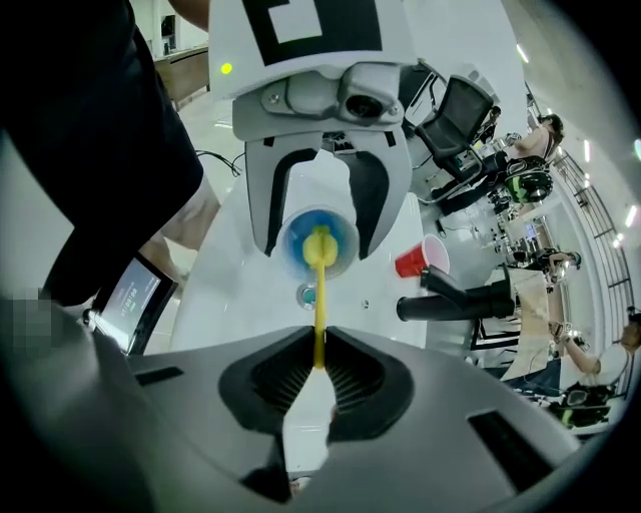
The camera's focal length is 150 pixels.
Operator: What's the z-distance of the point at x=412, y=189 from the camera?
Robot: Measured from the camera, the point at x=412, y=189 is 127.4 cm away.
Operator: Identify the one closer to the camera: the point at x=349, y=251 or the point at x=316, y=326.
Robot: Of the two, the point at x=349, y=251 and the point at x=316, y=326, the one nearest the camera is the point at x=316, y=326.
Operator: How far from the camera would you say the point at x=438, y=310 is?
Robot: The point at x=438, y=310 is at a depth of 17.4 cm.
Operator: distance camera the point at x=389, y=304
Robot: The distance from the camera to the point at x=389, y=304 is 24.9 cm.
